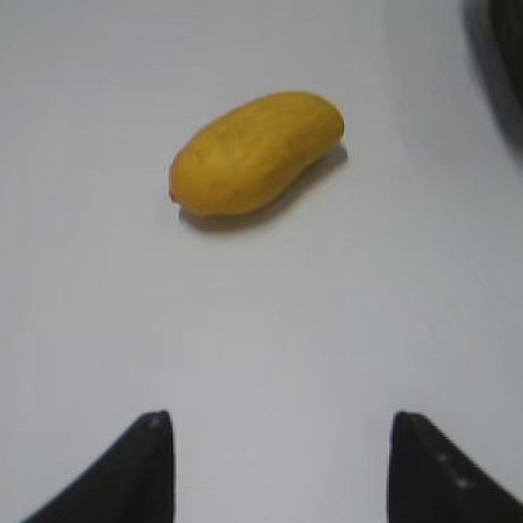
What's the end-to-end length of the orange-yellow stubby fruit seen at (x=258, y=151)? Roughly 10.8 centimetres
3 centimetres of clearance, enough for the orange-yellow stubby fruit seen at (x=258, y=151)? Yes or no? No
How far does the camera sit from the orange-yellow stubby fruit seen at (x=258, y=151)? Roughly 35.7 centimetres
